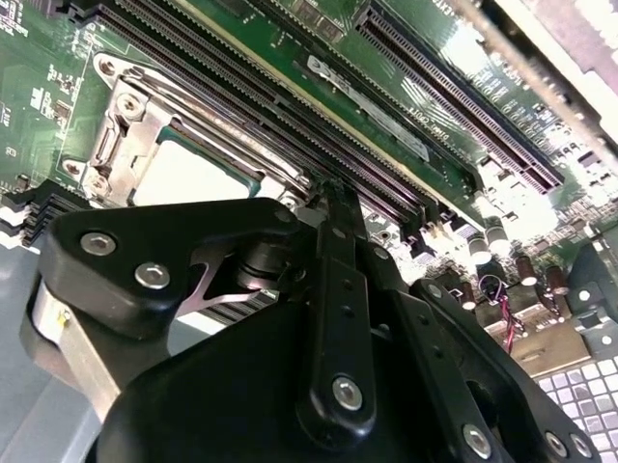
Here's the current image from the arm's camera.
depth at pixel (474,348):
10.1 centimetres
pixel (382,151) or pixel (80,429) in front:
Pixel (382,151)
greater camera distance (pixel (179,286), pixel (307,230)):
Pixel (307,230)
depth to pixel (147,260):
7.7 centimetres
